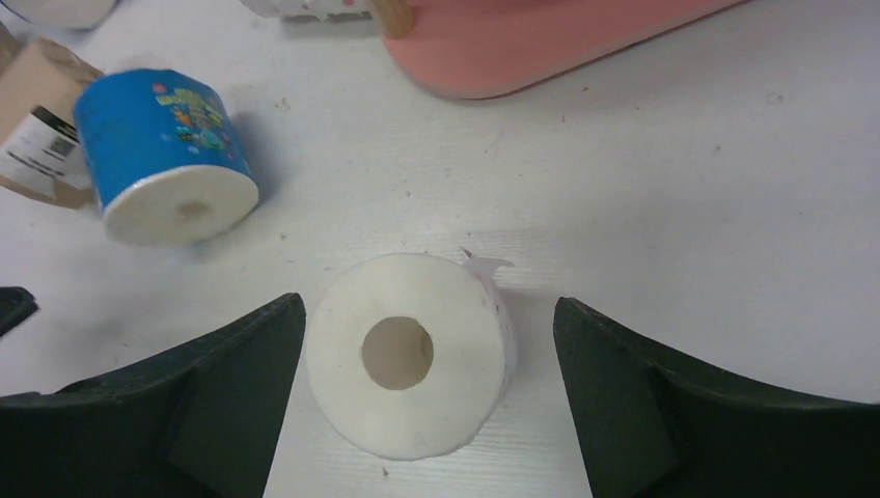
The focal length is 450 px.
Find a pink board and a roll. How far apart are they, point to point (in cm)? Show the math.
Pink board: pixel (484, 47), depth ≈ 34.8 cm
Roll: pixel (411, 344), depth ≈ 24.1 cm
Difference in the image plane ≈ 21.4 cm
Depth difference = 34.8 − 24.1 = 10.7 cm
Straight-line distance = √(difference in the image plane² + depth difference²) = √(21.4² + 10.7²) = 23.9 cm
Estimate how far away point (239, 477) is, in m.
0.10
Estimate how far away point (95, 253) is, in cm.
44.4
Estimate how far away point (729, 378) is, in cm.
8.4
